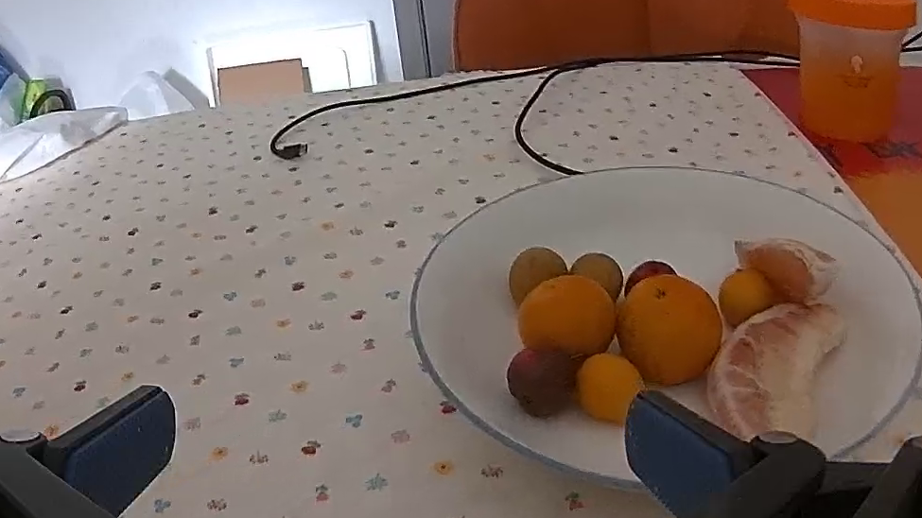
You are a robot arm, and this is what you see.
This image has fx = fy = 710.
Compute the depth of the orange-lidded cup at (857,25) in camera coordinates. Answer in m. roughly 0.389 meters
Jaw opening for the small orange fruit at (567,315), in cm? roughly 3.7 centimeters
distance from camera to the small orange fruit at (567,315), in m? roughly 0.259 meters
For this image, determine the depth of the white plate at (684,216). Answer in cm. roughly 32.9 centimeters
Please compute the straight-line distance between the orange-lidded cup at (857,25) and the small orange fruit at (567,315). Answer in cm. roughly 32.5 centimeters
